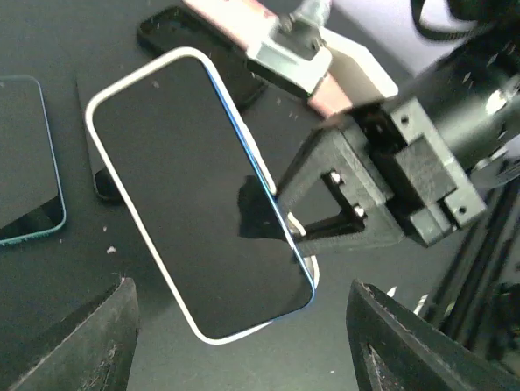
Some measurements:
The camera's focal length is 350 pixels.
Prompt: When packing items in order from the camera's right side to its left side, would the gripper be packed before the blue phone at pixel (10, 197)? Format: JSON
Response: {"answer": "yes"}

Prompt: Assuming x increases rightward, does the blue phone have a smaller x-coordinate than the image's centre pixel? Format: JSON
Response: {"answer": "yes"}

